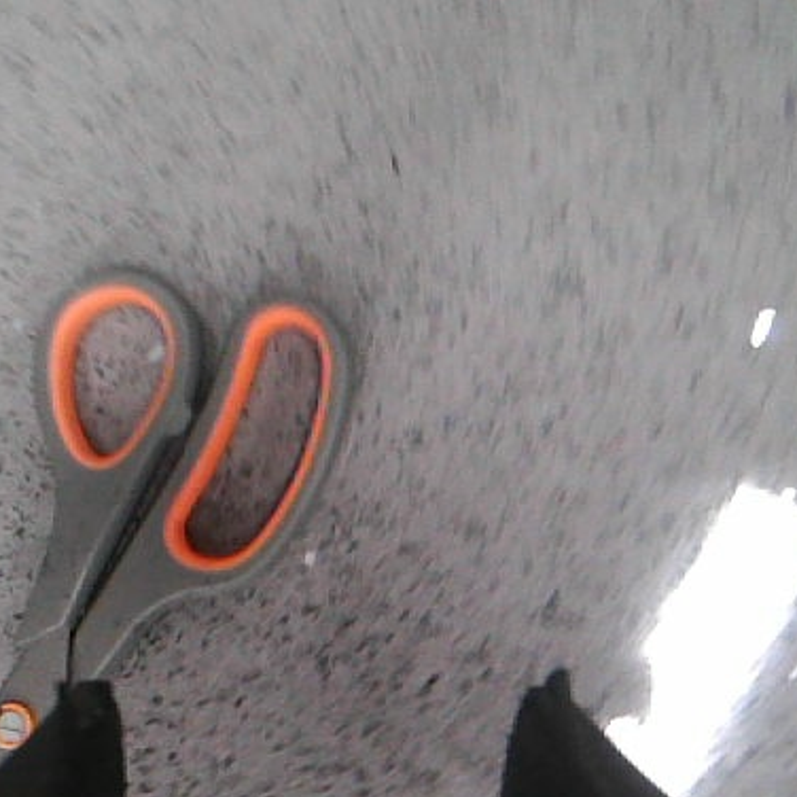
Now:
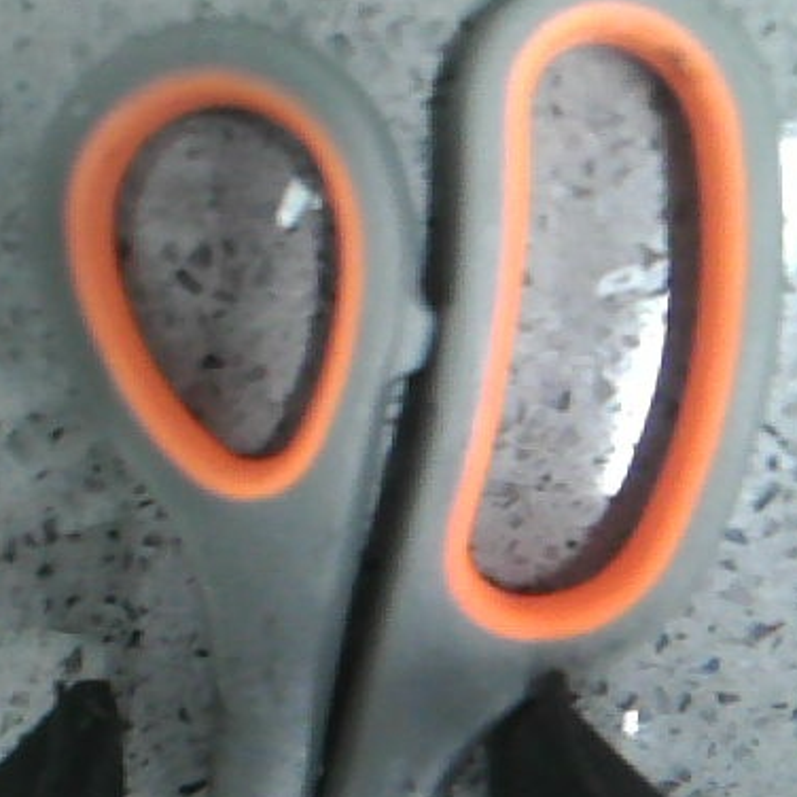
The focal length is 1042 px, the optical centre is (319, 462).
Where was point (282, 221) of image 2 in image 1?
[149, 358]
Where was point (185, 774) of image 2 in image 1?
[19, 608]
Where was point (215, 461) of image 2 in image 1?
[84, 450]
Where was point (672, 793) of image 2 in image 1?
[248, 680]
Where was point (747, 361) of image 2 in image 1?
[320, 471]
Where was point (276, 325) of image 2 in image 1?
[132, 403]
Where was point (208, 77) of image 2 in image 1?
[131, 290]
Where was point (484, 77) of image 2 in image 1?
[246, 324]
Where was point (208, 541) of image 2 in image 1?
[67, 486]
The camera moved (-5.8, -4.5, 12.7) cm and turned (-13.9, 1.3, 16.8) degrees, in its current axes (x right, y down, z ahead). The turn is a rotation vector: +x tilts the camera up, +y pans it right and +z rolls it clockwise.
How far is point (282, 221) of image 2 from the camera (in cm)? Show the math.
In image 1: (149, 358)
Lens distortion: small
With the camera's turn undone = (149, 358) rotated by (13.9, -1.3, -16.8) degrees = (54, 156)
Parallax in x = 54 − 282 = -228 px
Pixels from centre = 54 − 319 = -265 px
Depth = (focal length × move right − pixels from centre × move ahead) / parallax = (1042 × (-5.8) − (-265) × 12.7) / (-228) = (-6043.6 − (-3365.5)) / (-228) = -2678.1 / (-228) = 11.7 cm
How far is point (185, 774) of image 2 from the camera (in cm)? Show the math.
In image 1: (19, 608)
Lens distortion: small
With the camera's turn undone = (19, 608) rotated by (13.9, -1.3, -16.8) degrees = (16, 441)
Parallax in y = 441 − 774 = -333 px
Pixels from centre = 441 − 462 = -21 px
Depth = (focal length × move down − pixels from centre × move ahead) / parallax = (1042 × (-4.5) − (-21) × 12.7) / (-333) = (-4689 − (-266.7)) / (-333) = -4422.3 / (-333) = 13.3 cm
